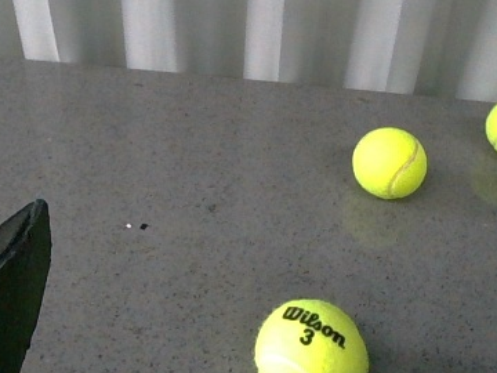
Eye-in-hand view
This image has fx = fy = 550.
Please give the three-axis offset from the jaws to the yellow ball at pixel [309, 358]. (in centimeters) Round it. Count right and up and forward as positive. 4, -22, 13
